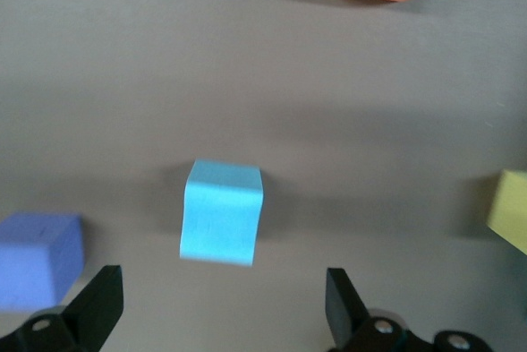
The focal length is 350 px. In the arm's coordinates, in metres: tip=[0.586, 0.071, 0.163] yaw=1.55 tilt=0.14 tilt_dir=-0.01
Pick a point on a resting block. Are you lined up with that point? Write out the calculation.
Resting block: pixel (223, 193)
Where the gripper would land: (234, 193)
Gap right in the picture ≈ -0.009 m
Gap up in the picture ≈ 0.001 m
Picture right, in the arm's axes = (cos(yaw), sin(yaw)) = (cos(1.55), sin(1.55)) = (0.021, 1.000)
Picture up, in the arm's axes = (-sin(yaw), cos(yaw)) = (-1.000, 0.021)
Move = gap right × picture right + gap up × picture up = -0.009 × (0.021, 1.000) + 0.001 × (-1.000, 0.021) = (-0.001, -0.009) m
Target = tip + move = (0.586, 0.071) + (-0.001, -0.009) = (0.585, 0.062) m
Distance to move = √((-0.001)² + (-0.009)²) = 0.009 m
Lined up (within 0.02 m)? 0.009 < 0.02, so yes
